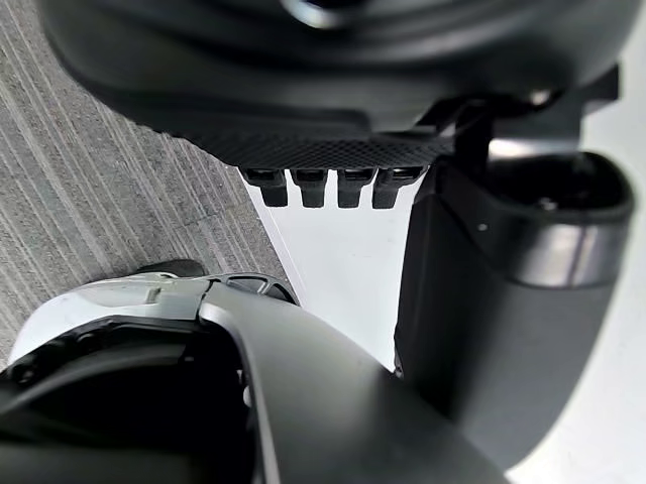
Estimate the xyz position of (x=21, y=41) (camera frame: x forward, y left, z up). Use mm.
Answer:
(462, 510, 353)

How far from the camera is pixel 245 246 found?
2.053 feet

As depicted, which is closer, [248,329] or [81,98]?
[248,329]

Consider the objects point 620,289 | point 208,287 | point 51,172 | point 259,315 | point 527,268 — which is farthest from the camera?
point 51,172

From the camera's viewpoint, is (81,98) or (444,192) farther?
(81,98)

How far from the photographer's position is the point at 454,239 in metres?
0.056

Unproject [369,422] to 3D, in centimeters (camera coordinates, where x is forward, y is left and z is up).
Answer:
(5.2, -0.6, -2.8)

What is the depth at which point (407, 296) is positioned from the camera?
0.068m

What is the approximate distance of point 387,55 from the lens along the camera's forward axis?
42mm

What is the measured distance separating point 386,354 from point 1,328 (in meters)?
0.605

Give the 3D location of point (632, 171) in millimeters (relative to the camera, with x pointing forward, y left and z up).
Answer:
(123, -122, 36)

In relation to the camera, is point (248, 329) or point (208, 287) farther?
point (208, 287)

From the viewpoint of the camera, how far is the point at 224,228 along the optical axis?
0.607 m

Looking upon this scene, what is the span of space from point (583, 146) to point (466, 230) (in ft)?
0.366

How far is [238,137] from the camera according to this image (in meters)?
0.065

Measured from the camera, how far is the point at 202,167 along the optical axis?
58.5 cm

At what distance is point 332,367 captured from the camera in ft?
0.198

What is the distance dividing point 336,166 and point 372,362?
0.052m

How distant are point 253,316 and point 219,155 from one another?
0.041 meters

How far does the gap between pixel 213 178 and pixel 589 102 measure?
24.77 inches

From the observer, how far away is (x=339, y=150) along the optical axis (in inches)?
2.84

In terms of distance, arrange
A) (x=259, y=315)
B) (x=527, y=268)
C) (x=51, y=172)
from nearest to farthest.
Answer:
(x=527, y=268), (x=259, y=315), (x=51, y=172)

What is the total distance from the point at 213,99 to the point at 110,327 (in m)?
0.067
